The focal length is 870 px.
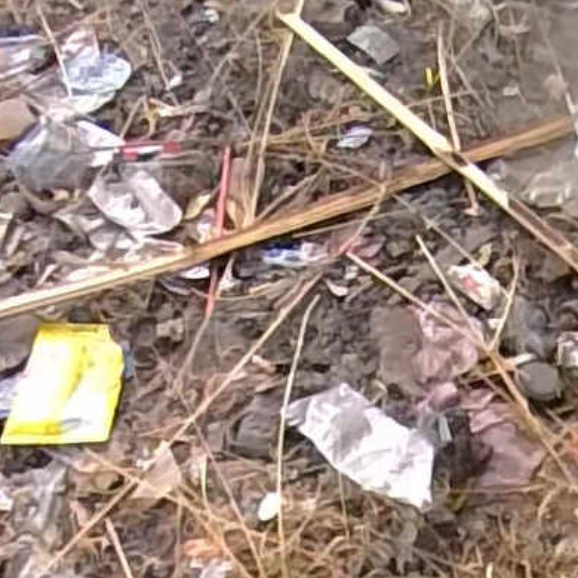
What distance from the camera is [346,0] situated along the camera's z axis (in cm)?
121.9

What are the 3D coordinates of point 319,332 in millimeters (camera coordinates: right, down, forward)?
(33, 46, 933)

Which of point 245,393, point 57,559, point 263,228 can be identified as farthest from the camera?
point 263,228

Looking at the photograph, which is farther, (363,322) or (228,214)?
(228,214)

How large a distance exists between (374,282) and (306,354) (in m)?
0.115

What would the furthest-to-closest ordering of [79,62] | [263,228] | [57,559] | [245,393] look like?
[79,62] > [263,228] > [245,393] > [57,559]

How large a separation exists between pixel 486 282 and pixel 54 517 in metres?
0.496

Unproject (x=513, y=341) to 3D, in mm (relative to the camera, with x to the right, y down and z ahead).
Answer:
(235, 55, 902)

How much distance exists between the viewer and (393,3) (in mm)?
1243

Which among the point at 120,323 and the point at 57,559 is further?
the point at 120,323

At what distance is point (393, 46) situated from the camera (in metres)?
1.181

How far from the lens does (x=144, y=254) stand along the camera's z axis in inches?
39.42

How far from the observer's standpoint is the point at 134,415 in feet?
2.947

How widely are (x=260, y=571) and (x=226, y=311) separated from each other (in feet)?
0.943

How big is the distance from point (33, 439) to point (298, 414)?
0.836 feet

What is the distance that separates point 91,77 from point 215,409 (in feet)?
1.720

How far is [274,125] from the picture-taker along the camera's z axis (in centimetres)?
110.8

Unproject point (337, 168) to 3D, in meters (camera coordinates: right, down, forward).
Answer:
(0.059, -0.148, 1.060)

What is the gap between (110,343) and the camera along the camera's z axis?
946 mm

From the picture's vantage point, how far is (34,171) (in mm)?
1066

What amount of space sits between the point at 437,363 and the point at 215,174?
37.2 cm

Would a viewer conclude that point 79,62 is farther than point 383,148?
Yes

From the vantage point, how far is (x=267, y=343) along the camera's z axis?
3.044 feet
